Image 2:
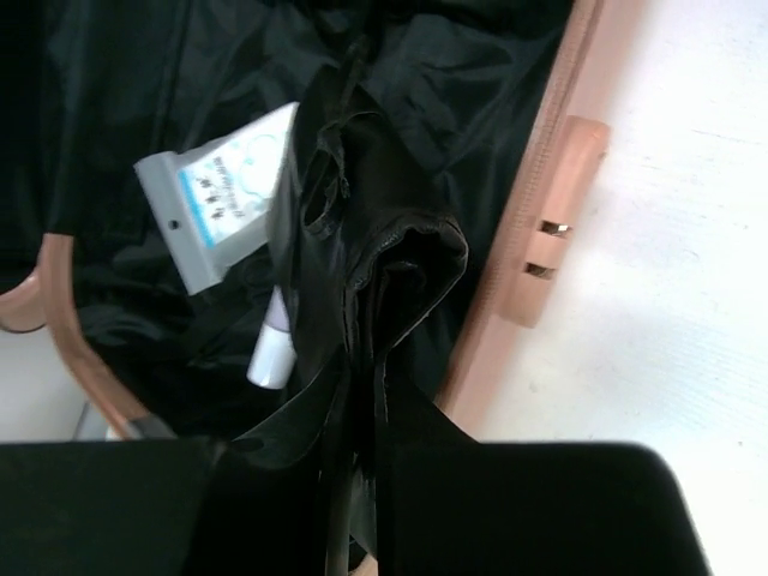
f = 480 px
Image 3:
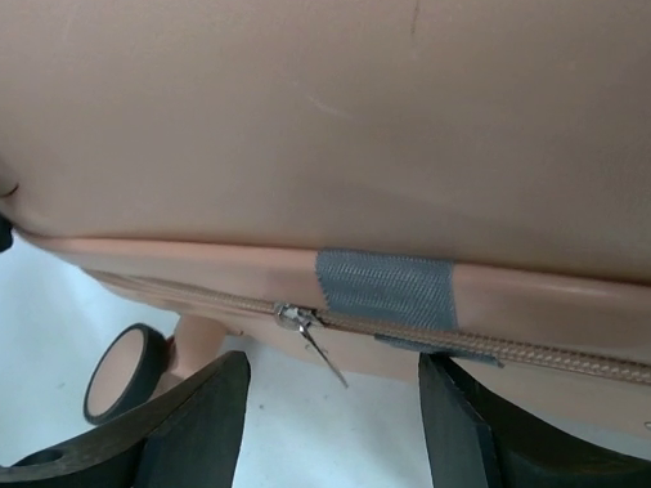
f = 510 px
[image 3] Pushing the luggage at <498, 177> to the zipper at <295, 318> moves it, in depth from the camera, farther
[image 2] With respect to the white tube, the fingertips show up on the right side of the frame.
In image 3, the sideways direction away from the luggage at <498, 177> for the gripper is left.
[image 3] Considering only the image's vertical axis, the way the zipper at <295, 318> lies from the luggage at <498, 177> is down.
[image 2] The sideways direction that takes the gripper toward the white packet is left.
